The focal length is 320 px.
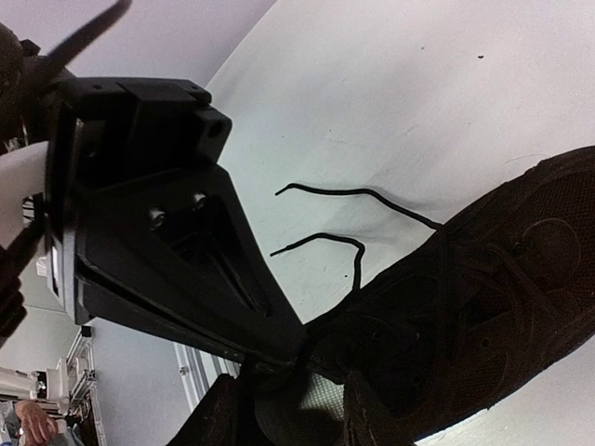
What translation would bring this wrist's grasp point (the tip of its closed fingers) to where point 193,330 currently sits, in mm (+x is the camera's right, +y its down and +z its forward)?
(-34, -17, 3)

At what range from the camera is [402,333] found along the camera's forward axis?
115mm

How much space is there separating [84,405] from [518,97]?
106.2cm

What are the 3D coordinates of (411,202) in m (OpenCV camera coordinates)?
(0.088, -0.016, 0.224)

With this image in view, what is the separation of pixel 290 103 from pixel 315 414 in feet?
1.02

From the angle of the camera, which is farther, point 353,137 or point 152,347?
point 152,347

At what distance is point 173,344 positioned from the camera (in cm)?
37.5

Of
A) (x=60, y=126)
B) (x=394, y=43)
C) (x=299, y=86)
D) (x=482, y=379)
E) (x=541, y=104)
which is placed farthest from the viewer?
(x=299, y=86)

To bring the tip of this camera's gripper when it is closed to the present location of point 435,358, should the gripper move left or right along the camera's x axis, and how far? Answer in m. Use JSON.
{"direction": "right", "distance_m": 0.051}

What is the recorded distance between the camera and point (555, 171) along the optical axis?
11.2 centimetres

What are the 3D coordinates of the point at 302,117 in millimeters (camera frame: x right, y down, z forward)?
(13, -113, 329)

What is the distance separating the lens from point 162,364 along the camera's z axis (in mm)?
384

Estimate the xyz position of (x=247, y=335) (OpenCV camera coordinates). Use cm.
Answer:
(-1.3, 3.5, 9.4)

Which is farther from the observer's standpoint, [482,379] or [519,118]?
[519,118]

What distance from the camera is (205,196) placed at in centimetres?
11.7

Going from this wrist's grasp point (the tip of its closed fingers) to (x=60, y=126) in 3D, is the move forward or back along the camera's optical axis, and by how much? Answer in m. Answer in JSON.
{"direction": "back", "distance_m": 0.018}

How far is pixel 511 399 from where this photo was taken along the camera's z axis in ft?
0.46

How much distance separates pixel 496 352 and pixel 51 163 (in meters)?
0.17

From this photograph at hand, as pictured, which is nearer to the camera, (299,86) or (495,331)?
(495,331)

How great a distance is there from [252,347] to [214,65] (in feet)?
1.85

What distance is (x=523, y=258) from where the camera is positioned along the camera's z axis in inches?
4.13

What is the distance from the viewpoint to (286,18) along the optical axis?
417 millimetres

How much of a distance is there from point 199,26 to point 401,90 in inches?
15.82

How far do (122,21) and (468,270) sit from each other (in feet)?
1.90

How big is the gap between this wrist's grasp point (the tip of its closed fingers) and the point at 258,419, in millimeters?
119

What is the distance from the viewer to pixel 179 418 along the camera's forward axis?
33.1 cm

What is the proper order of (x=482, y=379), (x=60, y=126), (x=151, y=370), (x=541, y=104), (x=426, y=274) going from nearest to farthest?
(x=60, y=126) → (x=482, y=379) → (x=426, y=274) → (x=541, y=104) → (x=151, y=370)
